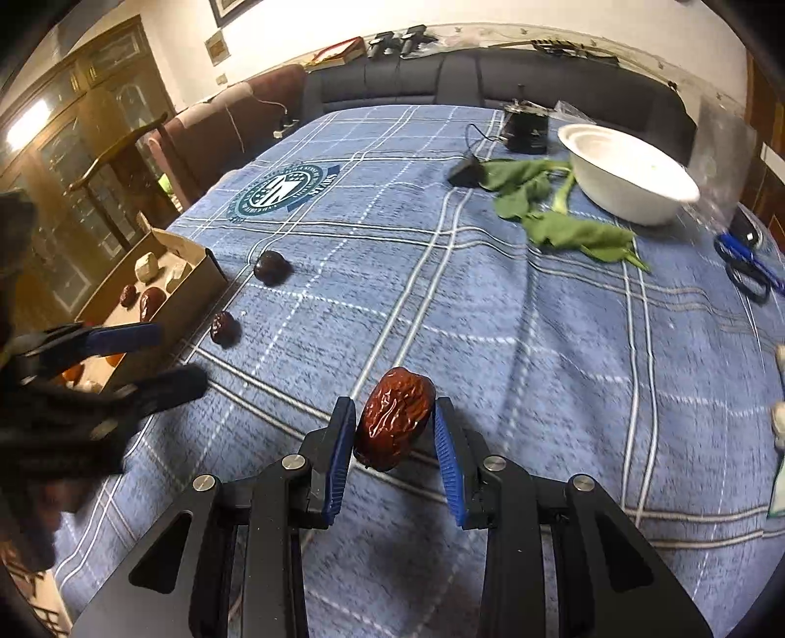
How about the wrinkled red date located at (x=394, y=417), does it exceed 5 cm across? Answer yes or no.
no
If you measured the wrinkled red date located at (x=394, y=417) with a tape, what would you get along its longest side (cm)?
It comes to about 4.2 cm.
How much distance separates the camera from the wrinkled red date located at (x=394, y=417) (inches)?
It's about 4.3 in away.
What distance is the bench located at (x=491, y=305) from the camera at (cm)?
Looks like 16.9 cm.
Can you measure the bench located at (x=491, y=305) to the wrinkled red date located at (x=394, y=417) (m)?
It comes to 0.096 m.
